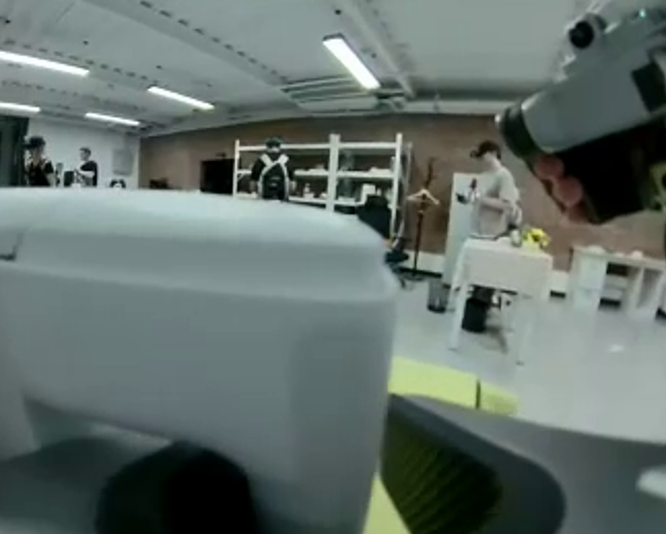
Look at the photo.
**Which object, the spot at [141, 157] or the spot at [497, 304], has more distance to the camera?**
It's the spot at [141, 157].

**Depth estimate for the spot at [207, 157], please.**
Roughly 5.4 meters from the viewpoint.

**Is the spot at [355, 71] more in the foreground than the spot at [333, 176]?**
yep

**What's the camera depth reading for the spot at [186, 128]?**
Approximately 5.7 meters.

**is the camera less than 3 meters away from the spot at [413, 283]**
nope

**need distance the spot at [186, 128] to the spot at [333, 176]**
3.6 meters or so.

